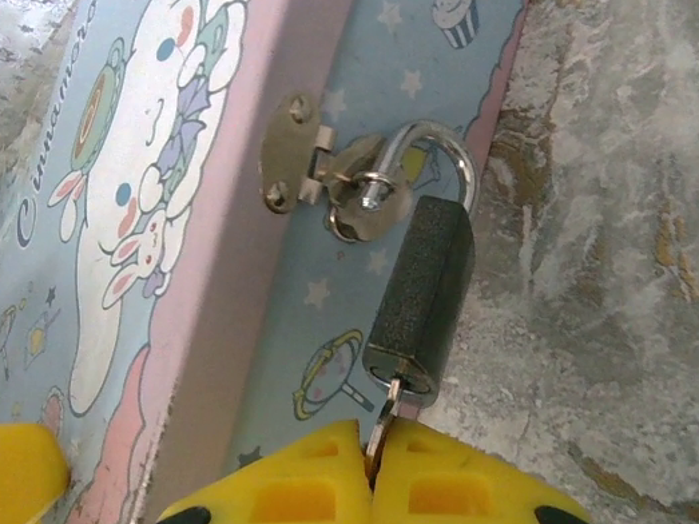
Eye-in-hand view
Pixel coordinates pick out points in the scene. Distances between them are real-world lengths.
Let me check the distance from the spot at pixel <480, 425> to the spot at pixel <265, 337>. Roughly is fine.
That's roughly 6cm.

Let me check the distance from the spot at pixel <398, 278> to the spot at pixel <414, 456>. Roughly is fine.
That's roughly 3cm.

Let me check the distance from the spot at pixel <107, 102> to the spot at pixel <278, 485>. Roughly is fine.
That's roughly 11cm.

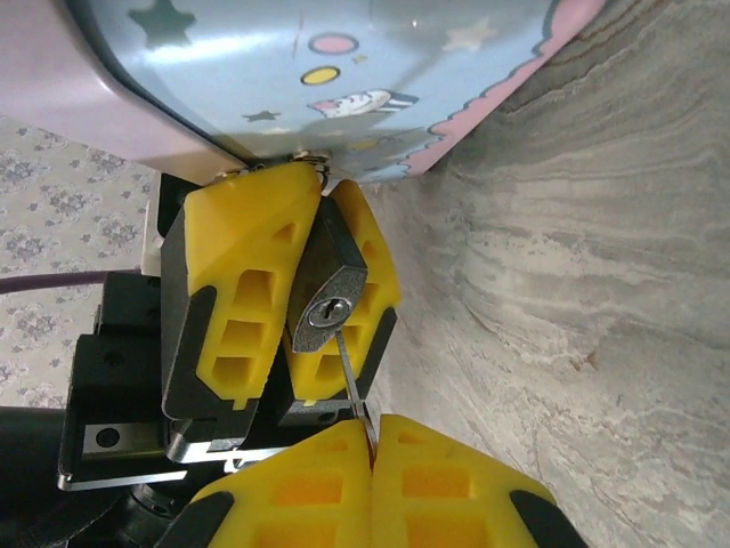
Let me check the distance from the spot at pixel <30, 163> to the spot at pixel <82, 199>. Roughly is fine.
That's roughly 9cm.

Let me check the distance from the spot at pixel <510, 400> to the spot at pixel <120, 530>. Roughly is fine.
That's roughly 17cm.

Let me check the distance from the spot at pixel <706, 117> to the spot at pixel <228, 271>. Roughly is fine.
That's roughly 10cm.

